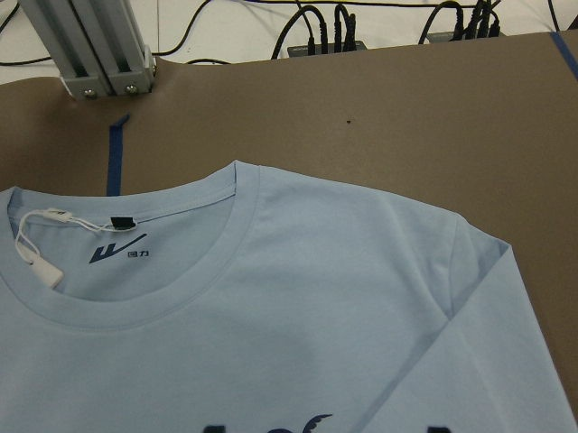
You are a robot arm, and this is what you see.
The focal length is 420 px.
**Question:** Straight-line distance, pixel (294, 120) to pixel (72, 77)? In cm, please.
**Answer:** Looks like 17.5 cm.

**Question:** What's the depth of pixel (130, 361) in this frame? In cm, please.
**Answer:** Somewhere near 25.3 cm.

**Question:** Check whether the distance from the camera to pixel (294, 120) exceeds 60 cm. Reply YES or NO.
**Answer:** NO.

